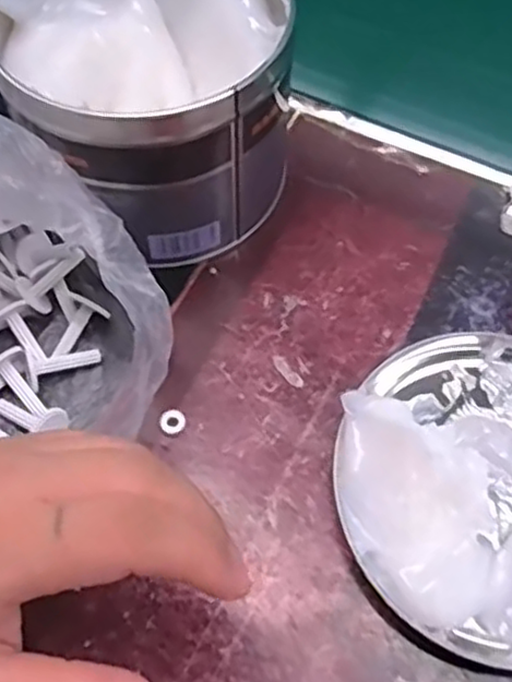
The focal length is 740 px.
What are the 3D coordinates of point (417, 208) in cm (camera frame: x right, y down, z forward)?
(8.2, -6.8, 37.3)

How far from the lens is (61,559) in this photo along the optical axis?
0.631 ft

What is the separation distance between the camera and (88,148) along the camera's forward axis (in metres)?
0.287

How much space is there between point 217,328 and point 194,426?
47 mm

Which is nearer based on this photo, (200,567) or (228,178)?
(200,567)

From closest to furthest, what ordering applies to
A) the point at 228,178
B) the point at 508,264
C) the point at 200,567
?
the point at 200,567, the point at 228,178, the point at 508,264

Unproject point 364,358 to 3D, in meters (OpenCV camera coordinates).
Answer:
(0.048, 0.007, 0.336)

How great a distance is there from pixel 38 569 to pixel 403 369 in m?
0.188

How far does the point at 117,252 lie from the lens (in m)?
0.285

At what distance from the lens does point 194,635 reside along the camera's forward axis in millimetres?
283

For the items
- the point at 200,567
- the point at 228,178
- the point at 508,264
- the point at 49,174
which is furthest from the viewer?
the point at 508,264

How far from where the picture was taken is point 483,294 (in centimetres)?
35.2

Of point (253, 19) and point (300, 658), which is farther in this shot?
point (253, 19)

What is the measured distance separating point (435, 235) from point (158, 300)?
155mm

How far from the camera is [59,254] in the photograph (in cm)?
33.0

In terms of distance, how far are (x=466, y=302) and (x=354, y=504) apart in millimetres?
116

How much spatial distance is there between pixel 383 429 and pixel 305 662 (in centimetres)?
8.9

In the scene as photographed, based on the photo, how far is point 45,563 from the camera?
192 mm

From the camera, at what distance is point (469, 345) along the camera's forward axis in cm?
33.4

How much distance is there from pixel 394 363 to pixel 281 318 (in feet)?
0.180

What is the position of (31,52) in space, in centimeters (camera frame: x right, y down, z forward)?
(-9.9, -12.8, 31.8)

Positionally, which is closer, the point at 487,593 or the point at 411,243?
the point at 487,593

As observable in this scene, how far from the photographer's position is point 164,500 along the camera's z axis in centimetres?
20.9
